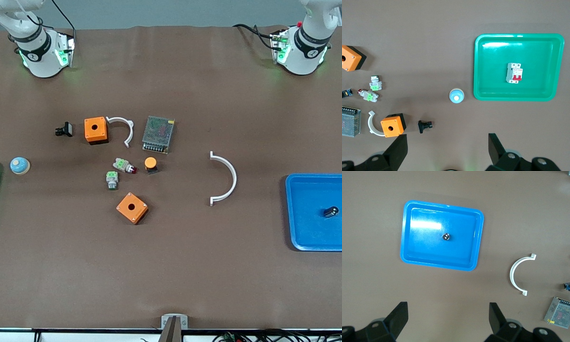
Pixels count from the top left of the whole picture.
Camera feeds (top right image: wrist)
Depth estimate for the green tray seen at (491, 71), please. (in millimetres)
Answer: The green tray seen at (491, 71) sits about 575 millimetres away.
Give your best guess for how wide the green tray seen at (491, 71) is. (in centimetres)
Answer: Probably around 33.4 centimetres.
